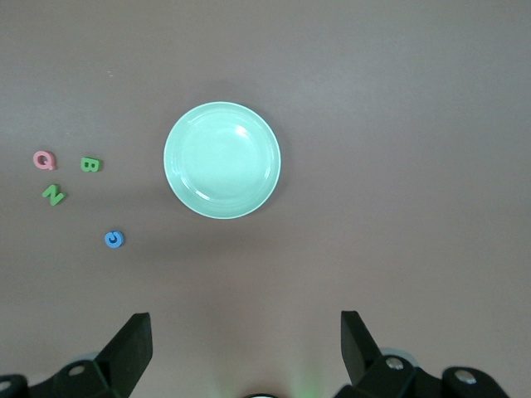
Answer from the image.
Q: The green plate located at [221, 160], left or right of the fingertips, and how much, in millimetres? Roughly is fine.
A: Roughly 65 mm to the left.
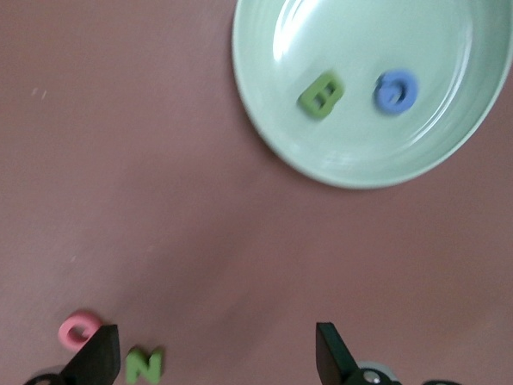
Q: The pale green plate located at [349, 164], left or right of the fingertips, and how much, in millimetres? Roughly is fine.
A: Roughly 97 mm to the right.
